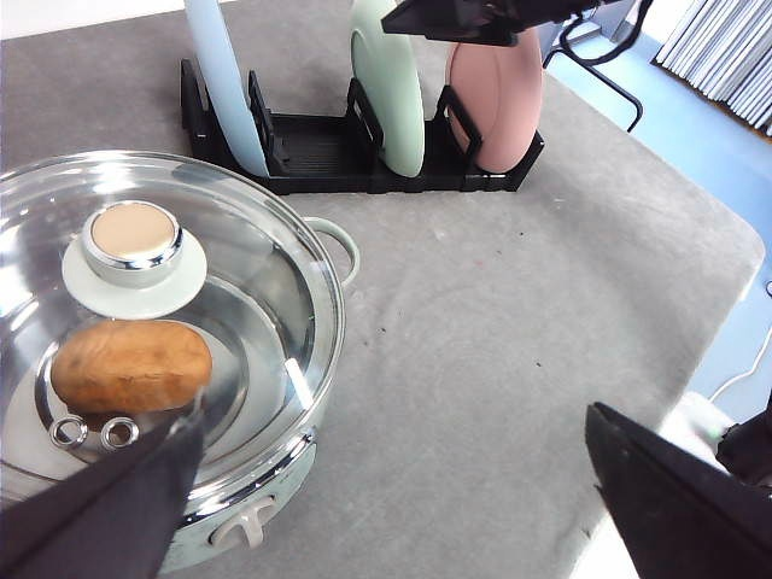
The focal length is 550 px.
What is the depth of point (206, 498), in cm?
27.6
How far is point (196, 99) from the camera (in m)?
0.549
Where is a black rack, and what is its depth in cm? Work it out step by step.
Pixel: (315, 153)
Endpoints: (353, 191), (364, 89)
Apparent span = sqrt((364 - 353)**2 + (191 - 89)**2) = 103 px
Physical span ~ 11.5 cm
Distance from the camera = focal length * physical span / apparent span = 550 * 11.5 / 103 = 61.4 cm
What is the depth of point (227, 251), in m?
0.427
